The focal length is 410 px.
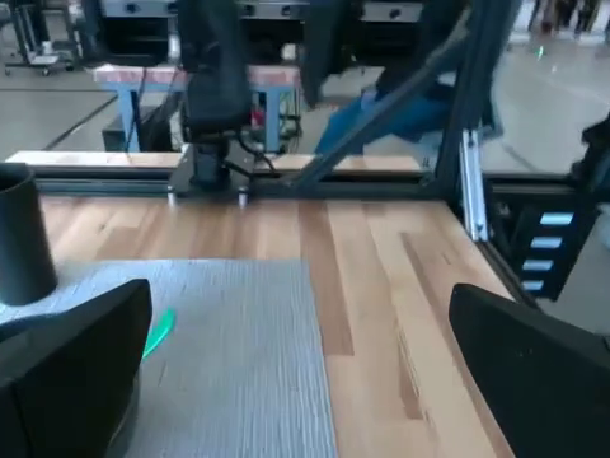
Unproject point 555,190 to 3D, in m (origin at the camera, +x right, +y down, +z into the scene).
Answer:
(0.381, -0.059, 0.656)

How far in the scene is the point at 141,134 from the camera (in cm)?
162.5

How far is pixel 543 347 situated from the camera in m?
0.080

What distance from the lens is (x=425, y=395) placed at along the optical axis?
349mm

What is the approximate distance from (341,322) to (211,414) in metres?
0.157

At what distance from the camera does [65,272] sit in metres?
0.460

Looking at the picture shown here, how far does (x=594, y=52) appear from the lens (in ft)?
14.376

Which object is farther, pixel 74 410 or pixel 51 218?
pixel 51 218

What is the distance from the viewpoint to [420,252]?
53.2cm

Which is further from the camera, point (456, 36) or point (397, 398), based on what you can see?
point (456, 36)

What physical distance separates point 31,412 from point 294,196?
0.592 meters

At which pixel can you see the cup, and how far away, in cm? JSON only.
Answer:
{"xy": [9, 235], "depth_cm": 36.5}

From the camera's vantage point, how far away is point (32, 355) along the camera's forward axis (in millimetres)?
61

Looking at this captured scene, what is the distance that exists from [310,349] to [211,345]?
9.3 centimetres

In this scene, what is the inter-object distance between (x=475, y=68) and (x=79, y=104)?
4.052 metres

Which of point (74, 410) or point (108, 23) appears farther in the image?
point (108, 23)

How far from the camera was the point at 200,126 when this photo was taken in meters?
0.554

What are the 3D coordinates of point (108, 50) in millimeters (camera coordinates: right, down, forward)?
(-111, -101, 224)
